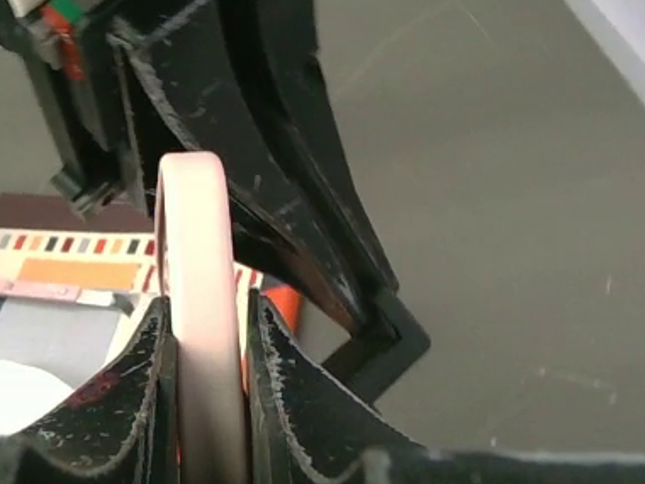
Question: Which of the two, the spot at [538, 72] or the spot at [549, 265], is further from the camera?
Answer: spot at [538, 72]

Question: Which of the two, the spot at [562, 45] or the spot at [291, 135], is further from the camera?
Answer: spot at [562, 45]

Question: I want to know how far the spot at [476, 275] is from the spot at [133, 318]. Use mm.
Answer: 233

